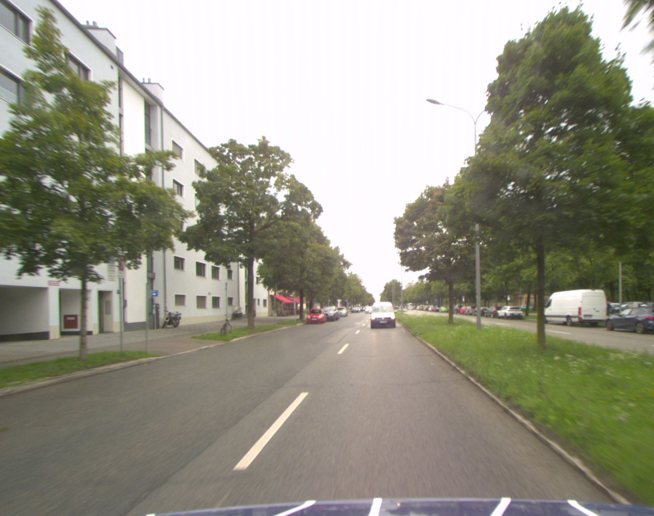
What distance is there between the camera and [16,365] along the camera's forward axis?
484 inches

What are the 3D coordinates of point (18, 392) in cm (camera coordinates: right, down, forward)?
(-630, 286, 855)

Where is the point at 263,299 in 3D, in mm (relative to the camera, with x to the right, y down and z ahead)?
(-8165, 5833, 52763)

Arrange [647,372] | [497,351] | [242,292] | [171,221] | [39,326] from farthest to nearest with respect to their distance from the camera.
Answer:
[242,292], [39,326], [171,221], [497,351], [647,372]

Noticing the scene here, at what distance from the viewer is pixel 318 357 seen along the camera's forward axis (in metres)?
12.3

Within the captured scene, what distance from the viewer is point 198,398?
7446 millimetres

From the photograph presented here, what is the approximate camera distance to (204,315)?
34.3m

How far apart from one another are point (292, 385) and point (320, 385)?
673 millimetres

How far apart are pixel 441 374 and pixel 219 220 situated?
761 inches

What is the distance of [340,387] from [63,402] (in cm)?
536

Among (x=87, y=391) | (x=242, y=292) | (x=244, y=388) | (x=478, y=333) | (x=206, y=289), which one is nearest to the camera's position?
(x=244, y=388)

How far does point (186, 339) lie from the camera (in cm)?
2018

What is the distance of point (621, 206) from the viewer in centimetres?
697

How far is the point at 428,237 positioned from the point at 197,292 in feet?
68.7

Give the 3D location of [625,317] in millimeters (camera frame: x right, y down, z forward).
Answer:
(16811, 3246, 18906)

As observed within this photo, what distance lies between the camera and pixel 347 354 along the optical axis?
42.3ft

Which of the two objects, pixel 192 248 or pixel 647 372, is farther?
pixel 192 248

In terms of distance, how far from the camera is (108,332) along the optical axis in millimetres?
22814

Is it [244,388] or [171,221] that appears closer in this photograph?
[244,388]

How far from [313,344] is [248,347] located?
2795 millimetres

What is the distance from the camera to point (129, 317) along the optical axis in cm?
2496

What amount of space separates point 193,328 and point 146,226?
17.3 m

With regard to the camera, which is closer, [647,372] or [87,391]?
[647,372]
